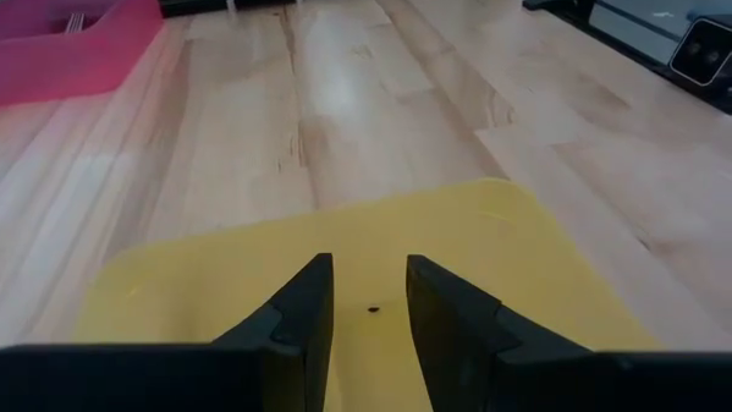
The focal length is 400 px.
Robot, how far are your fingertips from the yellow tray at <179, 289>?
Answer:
10.9 cm
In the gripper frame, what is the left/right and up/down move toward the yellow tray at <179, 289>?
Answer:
left: 8.4 cm; down: 3.9 cm
